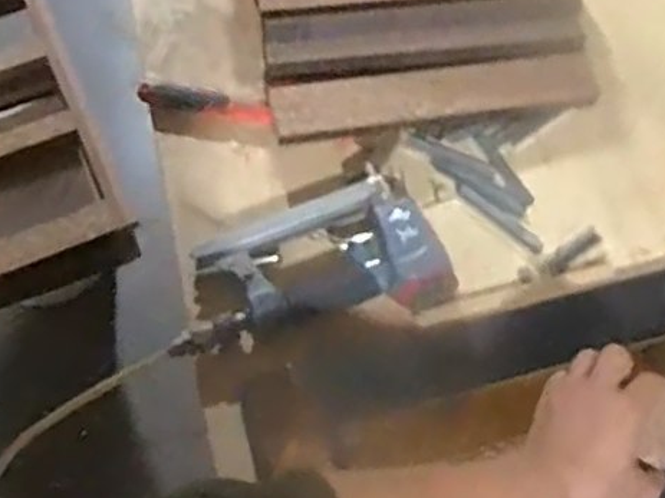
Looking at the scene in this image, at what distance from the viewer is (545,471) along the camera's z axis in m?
0.54

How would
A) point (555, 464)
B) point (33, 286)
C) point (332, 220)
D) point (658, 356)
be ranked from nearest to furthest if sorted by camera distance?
point (555, 464), point (658, 356), point (332, 220), point (33, 286)

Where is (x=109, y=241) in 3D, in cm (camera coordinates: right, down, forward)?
(-31.6, -1.0, 120.7)

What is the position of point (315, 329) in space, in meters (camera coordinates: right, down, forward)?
(-0.015, 0.068, 0.720)

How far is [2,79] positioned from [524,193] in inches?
35.35

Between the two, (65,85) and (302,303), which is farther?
(65,85)

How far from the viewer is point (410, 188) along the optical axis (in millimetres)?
781

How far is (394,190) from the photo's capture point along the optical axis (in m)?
0.76

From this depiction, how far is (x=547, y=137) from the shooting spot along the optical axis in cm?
81.2

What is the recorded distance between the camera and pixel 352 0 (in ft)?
2.70

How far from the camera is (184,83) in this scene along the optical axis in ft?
2.79

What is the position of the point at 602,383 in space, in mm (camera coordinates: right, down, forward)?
(188, 94, 587)

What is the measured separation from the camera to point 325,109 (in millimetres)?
779

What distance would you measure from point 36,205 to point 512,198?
0.74 meters

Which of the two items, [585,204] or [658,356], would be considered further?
[585,204]

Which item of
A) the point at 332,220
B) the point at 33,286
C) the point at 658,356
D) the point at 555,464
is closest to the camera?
the point at 555,464

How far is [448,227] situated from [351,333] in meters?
0.14

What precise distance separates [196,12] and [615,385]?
1.857 ft

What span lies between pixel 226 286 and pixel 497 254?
0.24 meters

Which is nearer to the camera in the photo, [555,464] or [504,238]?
[555,464]

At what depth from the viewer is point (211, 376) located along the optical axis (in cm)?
71.4

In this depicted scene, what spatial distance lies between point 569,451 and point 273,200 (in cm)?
36.7

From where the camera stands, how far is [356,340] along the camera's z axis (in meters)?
0.72
